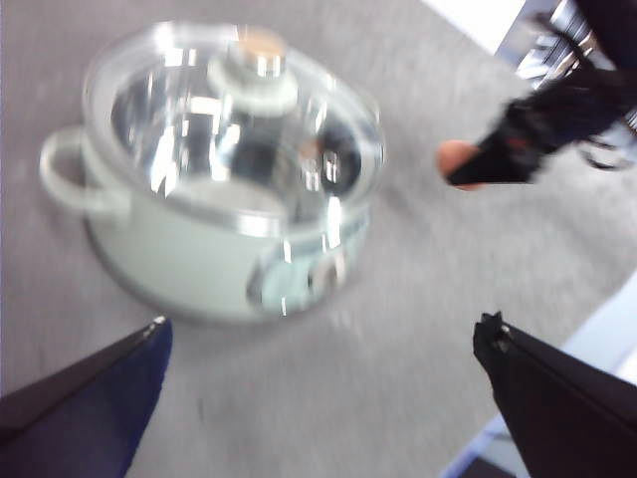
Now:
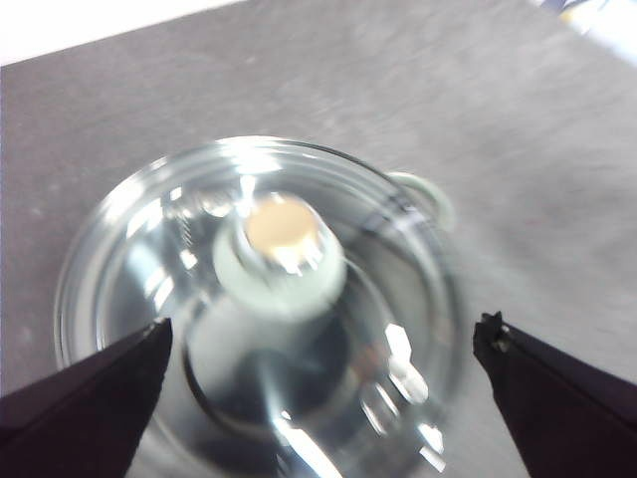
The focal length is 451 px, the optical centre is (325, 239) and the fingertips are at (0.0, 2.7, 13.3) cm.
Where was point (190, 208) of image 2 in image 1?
[196, 66]
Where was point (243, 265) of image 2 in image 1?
[230, 71]
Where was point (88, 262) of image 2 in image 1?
[114, 76]
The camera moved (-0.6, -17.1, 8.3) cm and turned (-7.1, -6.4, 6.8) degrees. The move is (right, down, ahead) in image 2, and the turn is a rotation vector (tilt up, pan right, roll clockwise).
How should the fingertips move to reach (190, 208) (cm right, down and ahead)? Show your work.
In image 1: (196, 66)
Lens distortion: small
With the camera's turn undone = (196, 66) rotated by (7.1, 6.4, -6.8) degrees = (220, 19)
Disparity in y = 19 - 208 = -189 px
Pixels from centre = 19 - 239 = -220 px
Depth = (focal length × move down - pixels from centre × move ahead) / disparity = (451 × (-17.1) - (-220) × 8.3) / (-189) = (-7712.1 - (-1826)) / (-189) = -5886.1 / (-189) = 31.1 cm
Right of the camera = (x - centre x) × depth / focal length = (190 - 325) × 31.1 / 451 = -9.3 cm
Down from the camera = (y - centre y) × depth / focal length = (208 - 239) × 31.1 / 451 = -2.1 cm
Offset = (right, down, depth) - fingertips = (-9.3, -2.1, 31.1) - (0.0, 2.7, 13.3) = (-9.3, -4.8, 17.8) cm
Between the fingers? no
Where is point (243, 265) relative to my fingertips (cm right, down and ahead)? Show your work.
In image 1: (230, 71)
Lens distortion: small
With the camera's turn undone = (230, 71) rotated by (7.1, 6.4, -6.8) degrees = (255, 18)
Disparity in y = 18 - 265 = -247 px
Pixels from centre = 18 - 239 = -221 px
Depth = (focal length × move down - pixels from centre × move ahead) / disparity = (451 × (-17.1) - (-221) × 8.3) / (-247) = (-7712.1 - (-1834.3)) / (-247) = -5877.8 / (-247) = 23.8 cm
Right of the camera = (x - centre x) × depth / focal length = (243 - 325) × 23.8 / 451 = -4.3 cm
Down from the camera = (y - centre y) × depth / focal length = (265 - 239) × 23.8 / 451 = 1.4 cm
Offset = (right, down, depth) - fingertips = (-4.3, 1.4, 23.8) - (0.0, 2.7, 13.3) = (-4.3, -1.3, 10.5) cm
Between the fingers? no
